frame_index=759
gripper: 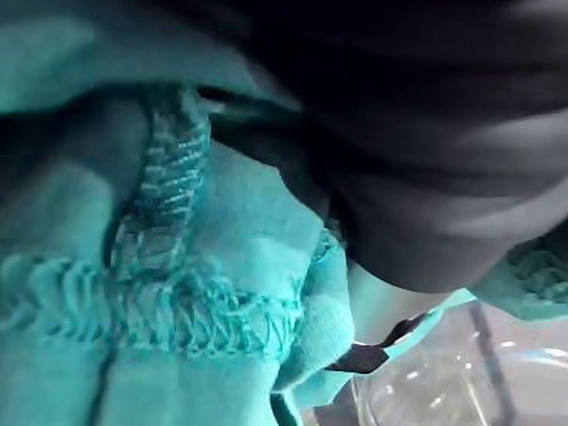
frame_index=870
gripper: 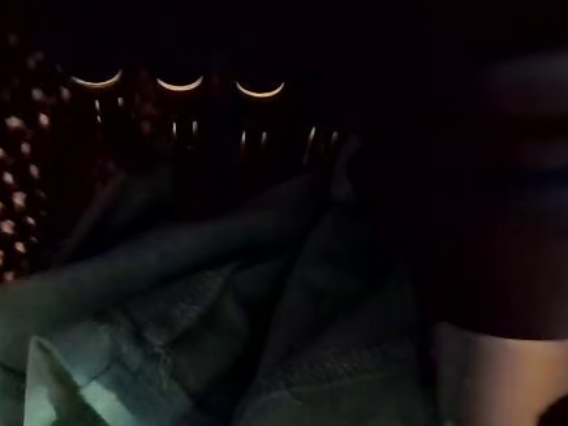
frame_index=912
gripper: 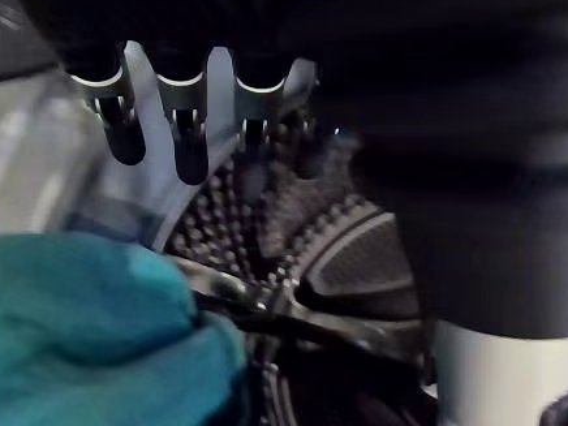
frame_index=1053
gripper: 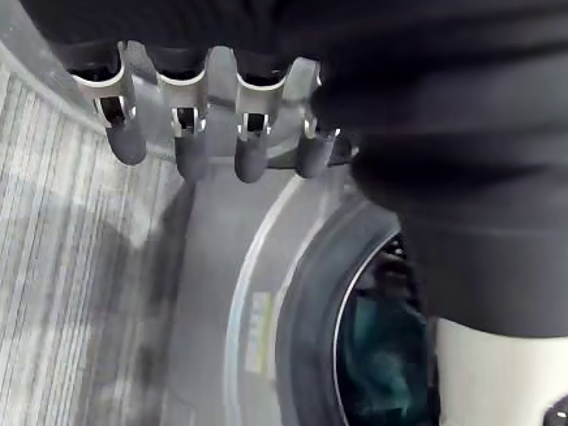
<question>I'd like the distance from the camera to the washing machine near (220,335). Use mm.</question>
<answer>526</answer>
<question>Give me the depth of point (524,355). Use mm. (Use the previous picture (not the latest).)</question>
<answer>73</answer>
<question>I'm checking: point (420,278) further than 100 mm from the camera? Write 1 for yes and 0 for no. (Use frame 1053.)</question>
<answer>0</answer>
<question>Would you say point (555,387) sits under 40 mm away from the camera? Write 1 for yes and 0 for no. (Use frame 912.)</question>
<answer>0</answer>
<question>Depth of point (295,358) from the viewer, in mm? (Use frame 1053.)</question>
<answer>411</answer>
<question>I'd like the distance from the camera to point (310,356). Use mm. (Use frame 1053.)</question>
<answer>420</answer>
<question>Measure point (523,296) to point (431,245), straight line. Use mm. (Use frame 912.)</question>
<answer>16</answer>
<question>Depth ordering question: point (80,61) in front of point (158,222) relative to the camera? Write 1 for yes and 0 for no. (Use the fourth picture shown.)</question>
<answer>1</answer>
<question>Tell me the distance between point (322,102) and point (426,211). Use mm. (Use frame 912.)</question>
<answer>26</answer>
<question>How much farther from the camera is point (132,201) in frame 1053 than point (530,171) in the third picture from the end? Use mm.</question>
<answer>556</answer>
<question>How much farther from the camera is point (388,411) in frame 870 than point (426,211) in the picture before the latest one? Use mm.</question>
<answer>39</answer>
